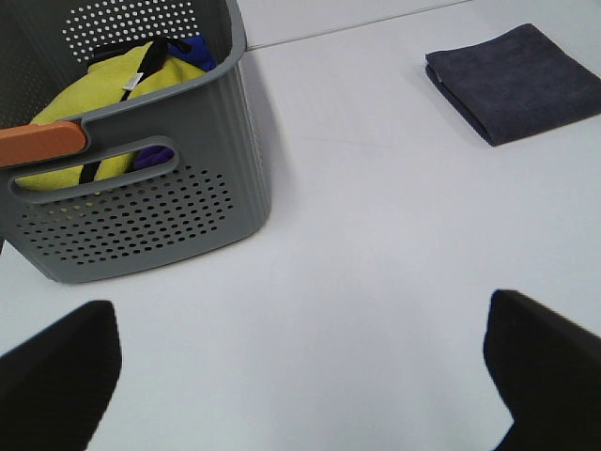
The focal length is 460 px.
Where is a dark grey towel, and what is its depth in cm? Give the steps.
Pixel: (514, 85)
Edges: (452, 103), (579, 64)
Span in the image = sqrt((579 - 452)^2 + (103 - 64)^2) = 133 px
True span: about 15.1 cm
Depth = focal length * true span / span in the image = 460 * 15.1 / 133 = 52.2 cm
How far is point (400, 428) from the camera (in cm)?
32.5
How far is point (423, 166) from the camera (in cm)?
48.3
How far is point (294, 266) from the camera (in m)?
0.423
